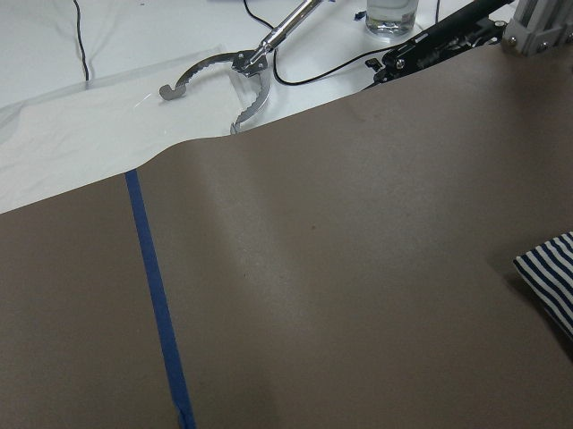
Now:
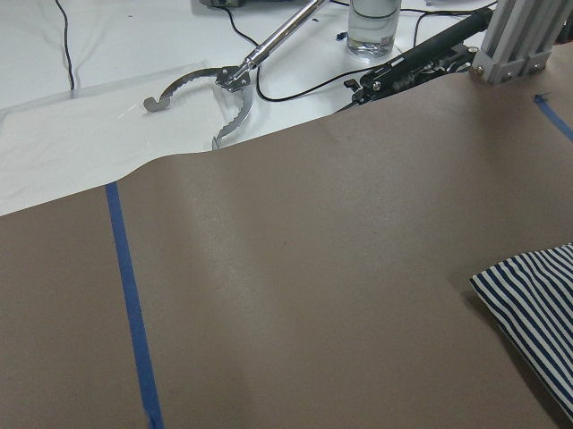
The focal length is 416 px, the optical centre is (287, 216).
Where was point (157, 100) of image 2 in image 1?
[172, 88]
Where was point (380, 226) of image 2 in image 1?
[412, 207]
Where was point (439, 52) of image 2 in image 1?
[464, 27]
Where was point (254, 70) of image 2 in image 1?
[271, 53]
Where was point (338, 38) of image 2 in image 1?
[357, 18]
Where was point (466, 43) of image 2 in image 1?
[491, 17]
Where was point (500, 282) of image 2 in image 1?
[546, 263]
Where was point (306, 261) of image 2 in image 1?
[336, 246]
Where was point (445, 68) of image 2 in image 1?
[471, 43]
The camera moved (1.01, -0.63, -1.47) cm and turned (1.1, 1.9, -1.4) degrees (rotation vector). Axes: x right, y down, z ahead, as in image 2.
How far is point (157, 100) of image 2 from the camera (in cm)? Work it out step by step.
Same point in image 1: (172, 88)
Lens distortion: small
With the camera's turn undone = (172, 88) rotated by (-1.1, -1.9, 1.4) degrees = (161, 93)
Disparity in y = 93 − 100 = -7 px, too small to triangulate
Depth ≈ 57.5 cm
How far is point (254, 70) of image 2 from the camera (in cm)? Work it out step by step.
Same point in image 1: (271, 53)
Lens distortion: small
With the camera's turn undone = (271, 53) rotated by (-1.1, -1.9, 1.4) degrees = (261, 61)
Disparity in y = 61 − 70 = -9 px, too small to triangulate
Depth ≈ 60.3 cm
